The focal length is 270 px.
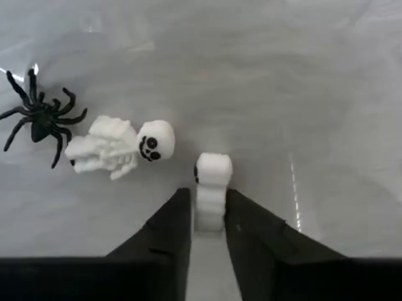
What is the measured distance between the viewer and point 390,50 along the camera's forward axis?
0.085 meters

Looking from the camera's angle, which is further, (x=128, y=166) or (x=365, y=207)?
(x=365, y=207)

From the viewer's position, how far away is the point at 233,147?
10.0 centimetres

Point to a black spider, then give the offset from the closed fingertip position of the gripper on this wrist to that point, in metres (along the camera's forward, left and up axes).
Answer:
(37, 117), offset (-0.025, 0.056, 0.031)

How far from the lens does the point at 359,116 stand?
0.315 ft

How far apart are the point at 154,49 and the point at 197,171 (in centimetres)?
4.3

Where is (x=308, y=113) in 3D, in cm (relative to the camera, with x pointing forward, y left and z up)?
(9.4, -3.6, 1.3)

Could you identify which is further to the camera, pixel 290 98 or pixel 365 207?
pixel 365 207

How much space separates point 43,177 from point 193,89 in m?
0.069

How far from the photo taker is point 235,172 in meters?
0.106

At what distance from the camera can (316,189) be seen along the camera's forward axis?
11.4cm

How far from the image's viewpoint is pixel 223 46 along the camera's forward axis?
0.081 m

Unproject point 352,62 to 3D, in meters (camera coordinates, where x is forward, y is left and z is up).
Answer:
(0.086, -0.046, 0.027)

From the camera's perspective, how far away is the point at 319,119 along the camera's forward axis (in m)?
0.096

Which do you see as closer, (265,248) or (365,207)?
(265,248)

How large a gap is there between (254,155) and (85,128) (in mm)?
62

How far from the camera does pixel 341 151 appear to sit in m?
0.104
